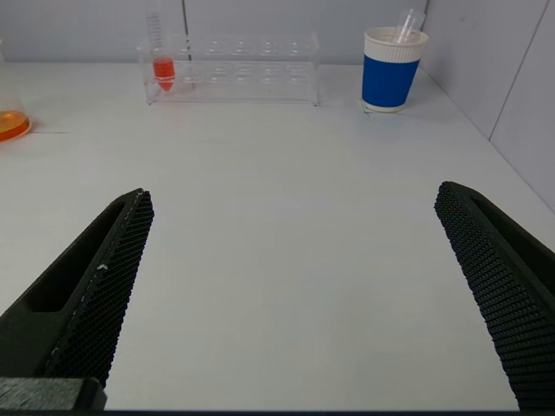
From the viewpoint of this photo, the spot at pixel (191, 382) is 21.4 centimetres away.
Along the camera's viewing axis, the spot at pixel (522, 59) is 39.7 centimetres out.
Relative to the camera, the spot at pixel (367, 190) sits at a depth of 36.7 centimetres.
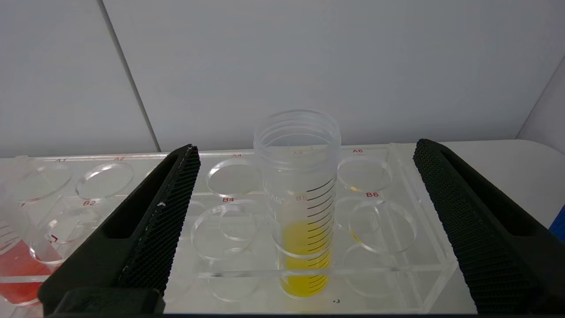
From the viewpoint of this photo, the spot at pixel (0, 179) is 27.1 centimetres away.
Along the camera's viewing axis, the spot at pixel (410, 140) is 31.5 centimetres out.
Relative to the camera, the spot at pixel (41, 122) sits at a depth of 28.7 centimetres.
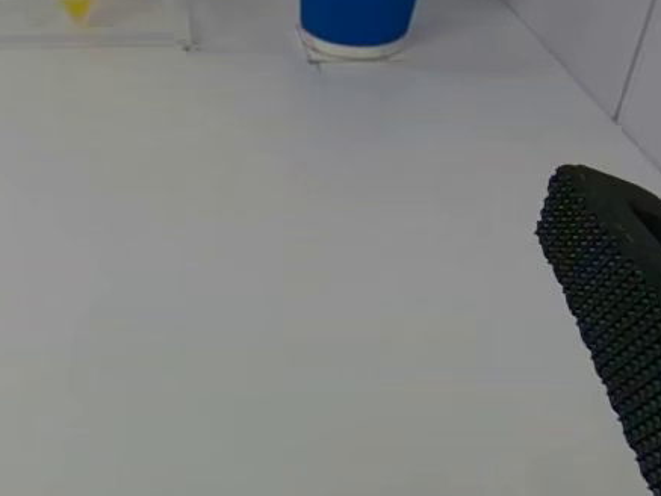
From the viewpoint of this photo, the spot at pixel (387, 192) is 44.3 centimetres away.
Along the camera's viewing axis, the spot at pixel (456, 15) is 61.2 centimetres out.
Relative to the camera, the spot at pixel (269, 493) sits at a depth of 29.8 centimetres.
